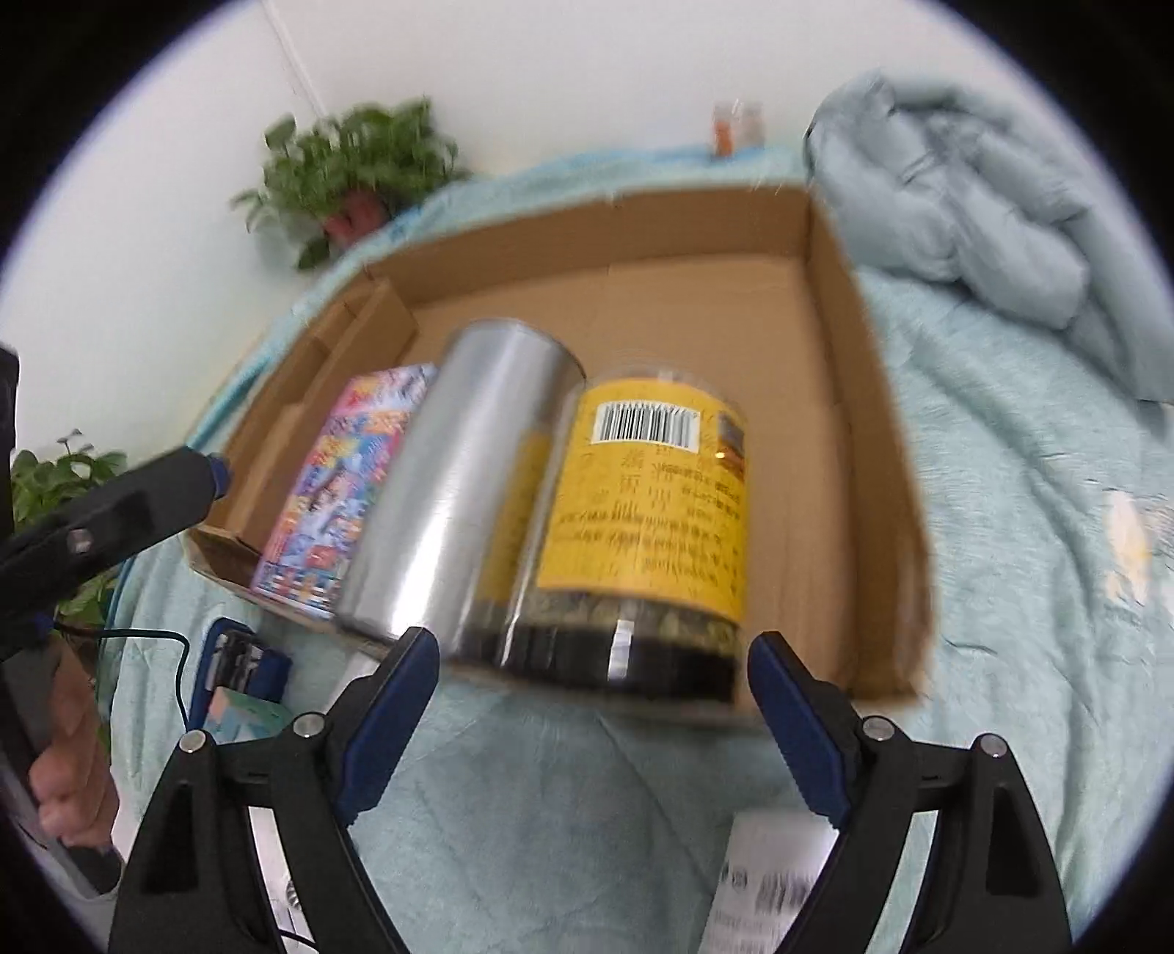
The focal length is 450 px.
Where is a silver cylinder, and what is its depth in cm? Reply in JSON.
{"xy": [455, 478], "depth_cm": 15.9}
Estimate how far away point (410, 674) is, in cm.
8.9
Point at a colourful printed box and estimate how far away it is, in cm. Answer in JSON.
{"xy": [339, 484], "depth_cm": 23.7}
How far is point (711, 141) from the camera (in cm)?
63.1
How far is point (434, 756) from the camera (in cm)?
18.5
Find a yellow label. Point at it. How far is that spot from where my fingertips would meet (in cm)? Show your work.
Where the fingertips would meet: at (595, 629), depth ≈ 12.9 cm
Yellow label: at (646, 515), depth ≈ 12.2 cm
Ahead = object depth - fingertip depth = 12.2 - 12.9 = -0.7 cm
Right of the fingertips ≈ 1.4 cm
Down from the fingertips ≈ -3.4 cm
Straight-line distance = √(ahead² + right² + down²) = √((-0.7)² + 1.4² + (-3.4)²) = 3.7 cm
